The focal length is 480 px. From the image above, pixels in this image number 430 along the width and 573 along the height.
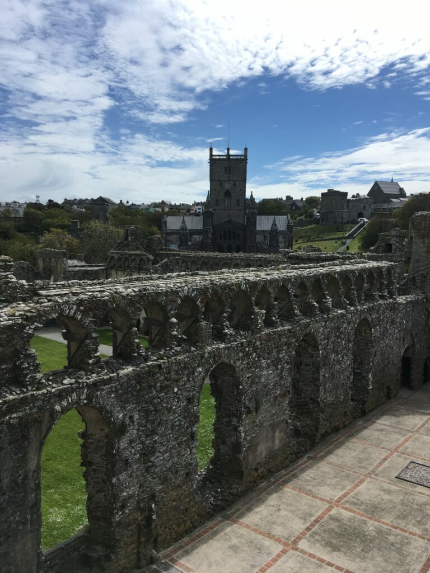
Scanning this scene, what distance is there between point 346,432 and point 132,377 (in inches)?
411

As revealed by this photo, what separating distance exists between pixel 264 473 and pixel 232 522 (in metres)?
2.30

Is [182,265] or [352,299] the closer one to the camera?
[352,299]

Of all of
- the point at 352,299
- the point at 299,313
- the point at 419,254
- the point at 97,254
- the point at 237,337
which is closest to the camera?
the point at 237,337

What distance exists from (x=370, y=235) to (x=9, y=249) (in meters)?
45.5

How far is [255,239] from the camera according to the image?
75.2 meters

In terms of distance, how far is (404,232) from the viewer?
26.9 m

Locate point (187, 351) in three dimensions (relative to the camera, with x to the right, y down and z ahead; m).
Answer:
(-0.64, 1.50, 11.01)

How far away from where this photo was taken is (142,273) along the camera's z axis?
41000mm

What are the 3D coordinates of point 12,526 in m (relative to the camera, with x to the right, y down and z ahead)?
(-3.38, 4.00, 7.94)

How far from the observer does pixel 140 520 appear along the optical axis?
10.1 metres

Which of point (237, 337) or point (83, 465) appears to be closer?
point (83, 465)

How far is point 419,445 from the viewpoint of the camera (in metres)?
16.1

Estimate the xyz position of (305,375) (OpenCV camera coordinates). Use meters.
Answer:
(3.06, 3.00, 16.16)

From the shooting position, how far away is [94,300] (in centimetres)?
912

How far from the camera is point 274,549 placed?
1080 cm

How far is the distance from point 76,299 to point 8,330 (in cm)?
141

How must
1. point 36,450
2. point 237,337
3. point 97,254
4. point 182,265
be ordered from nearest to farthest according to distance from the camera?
point 36,450, point 237,337, point 182,265, point 97,254

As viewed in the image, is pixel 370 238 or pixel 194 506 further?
pixel 370 238

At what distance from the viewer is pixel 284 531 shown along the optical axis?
11.4 metres

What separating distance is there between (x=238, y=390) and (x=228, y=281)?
2940 mm

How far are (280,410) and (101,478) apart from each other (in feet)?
20.6

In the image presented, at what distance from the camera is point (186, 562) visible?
10.4 metres
